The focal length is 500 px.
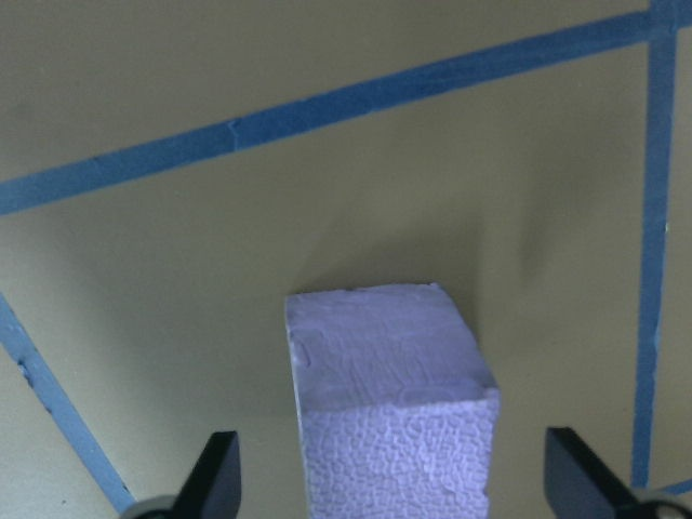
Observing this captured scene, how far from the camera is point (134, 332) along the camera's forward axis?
184mm

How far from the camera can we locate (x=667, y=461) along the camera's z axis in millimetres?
255

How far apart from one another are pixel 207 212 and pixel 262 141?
3.1 cm

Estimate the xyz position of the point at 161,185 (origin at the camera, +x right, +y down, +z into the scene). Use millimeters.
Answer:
(-62, -23, 162)

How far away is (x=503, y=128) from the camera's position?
16.9 centimetres

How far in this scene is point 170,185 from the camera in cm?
16.3

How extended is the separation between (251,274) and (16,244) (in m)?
0.077

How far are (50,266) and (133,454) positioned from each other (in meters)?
0.089

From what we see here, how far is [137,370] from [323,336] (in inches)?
3.22

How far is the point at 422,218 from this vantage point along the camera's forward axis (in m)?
0.179

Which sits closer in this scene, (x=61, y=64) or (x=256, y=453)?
(x=61, y=64)

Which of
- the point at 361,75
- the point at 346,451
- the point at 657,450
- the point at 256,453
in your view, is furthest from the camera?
the point at 657,450

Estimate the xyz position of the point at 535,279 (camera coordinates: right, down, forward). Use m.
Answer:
(0.072, 0.009, 0.197)

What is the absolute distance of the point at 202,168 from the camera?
162 millimetres

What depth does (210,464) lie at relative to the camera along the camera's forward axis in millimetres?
124

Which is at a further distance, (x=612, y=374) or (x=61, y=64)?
(x=612, y=374)

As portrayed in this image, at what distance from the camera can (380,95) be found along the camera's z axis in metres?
0.159

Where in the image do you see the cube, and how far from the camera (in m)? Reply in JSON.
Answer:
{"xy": [390, 406], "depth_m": 0.130}
